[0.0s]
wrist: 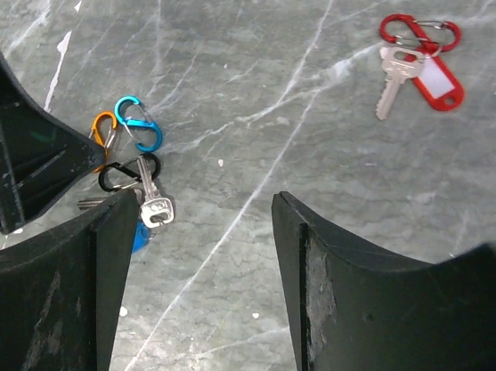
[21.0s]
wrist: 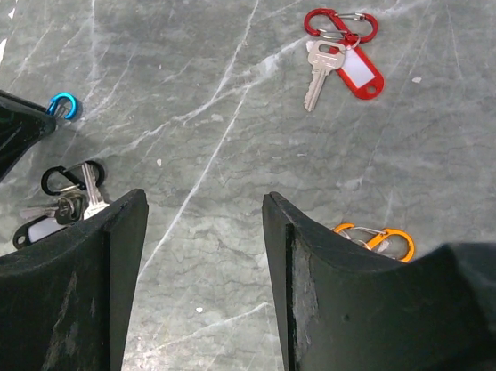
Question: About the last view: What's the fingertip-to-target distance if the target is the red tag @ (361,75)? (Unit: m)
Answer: 0.159 m from the fingertips.

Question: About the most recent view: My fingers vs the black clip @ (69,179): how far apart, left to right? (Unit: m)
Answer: Looks like 0.113 m to the left.

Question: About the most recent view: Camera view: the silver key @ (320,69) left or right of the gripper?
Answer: Right, that's it.

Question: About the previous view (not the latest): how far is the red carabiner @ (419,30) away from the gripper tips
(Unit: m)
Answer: Close to 0.199 m.

